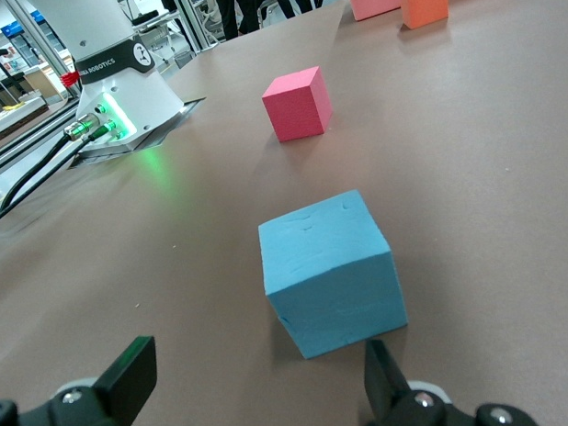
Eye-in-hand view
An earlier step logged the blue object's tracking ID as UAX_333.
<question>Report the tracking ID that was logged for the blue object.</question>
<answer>The logged tracking ID is UAX_333.</answer>
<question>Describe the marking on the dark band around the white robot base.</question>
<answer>white lettering and a round logo</answer>
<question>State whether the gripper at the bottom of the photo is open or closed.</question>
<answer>open</answer>
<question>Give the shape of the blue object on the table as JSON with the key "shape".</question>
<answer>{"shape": "cube"}</answer>
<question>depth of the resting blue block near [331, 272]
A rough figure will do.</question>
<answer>169 millimetres</answer>
